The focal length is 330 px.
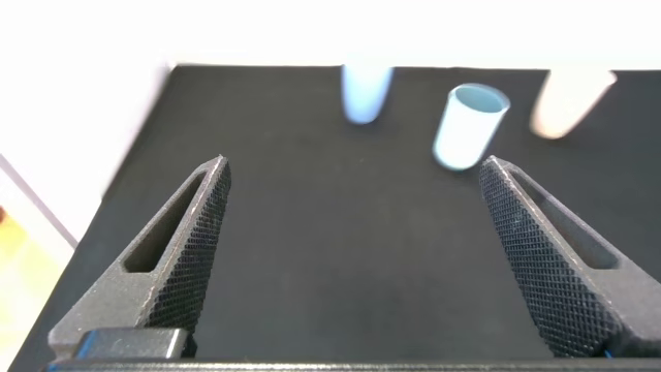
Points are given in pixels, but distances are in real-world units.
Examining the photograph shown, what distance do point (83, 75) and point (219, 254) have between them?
0.288 meters

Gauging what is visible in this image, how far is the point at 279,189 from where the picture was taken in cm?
43.9

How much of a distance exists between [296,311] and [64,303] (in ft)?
0.739

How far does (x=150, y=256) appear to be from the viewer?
0.278 feet

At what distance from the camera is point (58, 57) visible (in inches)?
14.68

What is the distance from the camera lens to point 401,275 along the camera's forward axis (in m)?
0.352

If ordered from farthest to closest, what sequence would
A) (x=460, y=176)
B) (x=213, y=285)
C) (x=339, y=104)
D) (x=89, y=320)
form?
(x=339, y=104)
(x=460, y=176)
(x=213, y=285)
(x=89, y=320)

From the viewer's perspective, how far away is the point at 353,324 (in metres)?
0.313

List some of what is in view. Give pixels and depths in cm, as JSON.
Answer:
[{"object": "table", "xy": [309, 227], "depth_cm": 39.4}, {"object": "blue cup", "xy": [366, 92], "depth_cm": 50.1}, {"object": "beige cup", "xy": [567, 103], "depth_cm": 48.5}, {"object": "teal cup", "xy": [467, 123], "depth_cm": 41.5}]

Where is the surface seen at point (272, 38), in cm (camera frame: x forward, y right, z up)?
(66.3, -10.3, 29.1)

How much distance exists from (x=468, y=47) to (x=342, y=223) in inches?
20.02

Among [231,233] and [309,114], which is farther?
[309,114]

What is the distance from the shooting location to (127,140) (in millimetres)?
499

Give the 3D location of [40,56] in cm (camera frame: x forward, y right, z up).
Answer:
(34.7, -29.8, 13.5)

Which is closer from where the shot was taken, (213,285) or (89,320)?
(89,320)

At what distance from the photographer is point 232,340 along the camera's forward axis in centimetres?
29.9

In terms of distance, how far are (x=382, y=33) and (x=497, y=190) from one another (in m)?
0.629

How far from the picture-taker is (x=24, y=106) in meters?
0.330
